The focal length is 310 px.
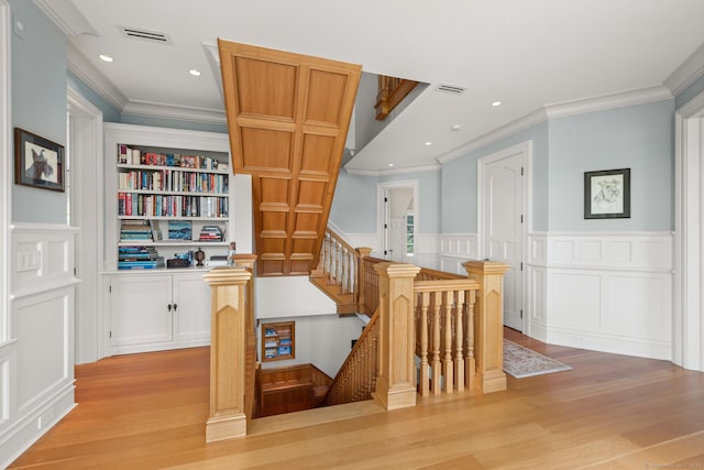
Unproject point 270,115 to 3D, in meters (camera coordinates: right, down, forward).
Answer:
(-0.74, -1.09, 2.79)

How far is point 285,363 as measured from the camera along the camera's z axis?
16.3 ft

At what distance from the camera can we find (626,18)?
2012mm

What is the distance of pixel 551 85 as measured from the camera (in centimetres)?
289

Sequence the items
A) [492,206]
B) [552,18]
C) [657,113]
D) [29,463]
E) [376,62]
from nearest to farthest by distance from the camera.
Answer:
[29,463], [552,18], [376,62], [657,113], [492,206]

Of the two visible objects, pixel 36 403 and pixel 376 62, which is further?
pixel 376 62

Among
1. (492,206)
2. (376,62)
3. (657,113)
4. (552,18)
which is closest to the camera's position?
(552,18)

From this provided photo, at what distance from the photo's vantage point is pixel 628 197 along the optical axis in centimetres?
311

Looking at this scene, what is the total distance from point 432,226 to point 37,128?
533 cm

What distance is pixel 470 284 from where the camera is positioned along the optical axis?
92.0 inches

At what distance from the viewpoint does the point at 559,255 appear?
135 inches

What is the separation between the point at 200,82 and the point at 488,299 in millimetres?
3251

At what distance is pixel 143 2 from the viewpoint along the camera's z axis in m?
1.90

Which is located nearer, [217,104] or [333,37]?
[333,37]

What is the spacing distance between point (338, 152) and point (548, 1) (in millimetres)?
1954

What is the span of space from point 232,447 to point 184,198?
2.66m

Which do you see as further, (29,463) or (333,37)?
(333,37)

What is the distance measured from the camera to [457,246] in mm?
5102

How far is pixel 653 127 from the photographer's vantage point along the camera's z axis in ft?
9.94

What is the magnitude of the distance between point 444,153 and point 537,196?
75.8 inches

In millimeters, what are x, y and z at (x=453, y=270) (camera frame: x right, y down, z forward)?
(1721, 595, 5195)

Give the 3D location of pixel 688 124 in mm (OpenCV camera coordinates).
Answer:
(2999, -982, 2742)

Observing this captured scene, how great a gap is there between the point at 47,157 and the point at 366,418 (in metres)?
2.61
